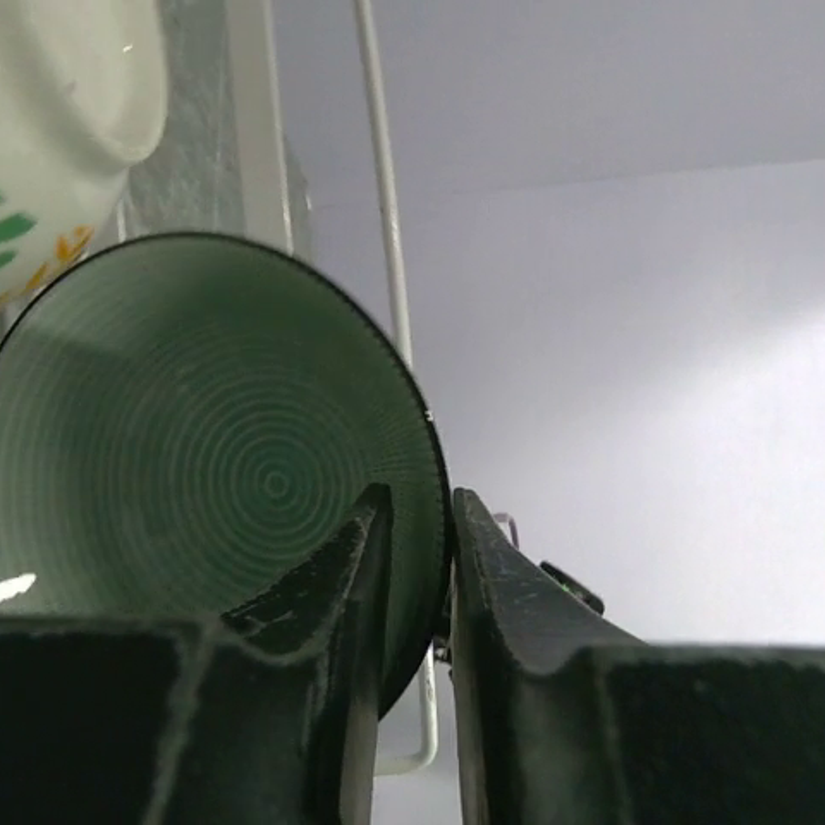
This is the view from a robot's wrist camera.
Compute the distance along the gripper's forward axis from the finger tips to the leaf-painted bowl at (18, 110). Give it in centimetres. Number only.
1.4

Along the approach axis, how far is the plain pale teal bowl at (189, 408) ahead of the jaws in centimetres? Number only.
2.7

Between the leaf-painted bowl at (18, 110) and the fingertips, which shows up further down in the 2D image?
the fingertips

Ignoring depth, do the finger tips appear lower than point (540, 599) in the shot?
no

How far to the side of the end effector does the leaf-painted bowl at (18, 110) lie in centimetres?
6.1 left

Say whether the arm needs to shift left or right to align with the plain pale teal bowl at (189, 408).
left

